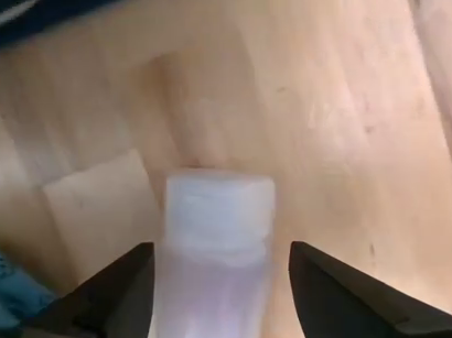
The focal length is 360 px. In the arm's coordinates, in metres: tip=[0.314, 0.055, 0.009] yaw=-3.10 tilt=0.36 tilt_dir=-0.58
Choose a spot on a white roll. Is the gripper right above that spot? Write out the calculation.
White roll: pixel (215, 277)
Going straight down, the gripper lands at: (223, 256)
Gap right in the picture ≈ -0.002 m
Gap up in the picture ≈ -0.008 m
Picture right, in the arm's axes = (cos(yaw), sin(yaw)) = (cos(-3.10), sin(-3.10)) = (-0.999, -0.042)
Picture up, in the arm's axes = (-sin(yaw), cos(yaw)) = (0.042, -0.999)
Move = gap right × picture right + gap up × picture up = -0.002 × (-0.999, -0.042) + (-0.008) × (0.042, -0.999) = (0.002, 0.008) m
Target = tip + move = (0.314, 0.055) + (0.002, 0.008) = (0.316, 0.063) m
Length of the move = √(0.002² + 0.008²) = 0.008 m
Lined up (within 0.02 m)? 0.008 < 0.02, so yes
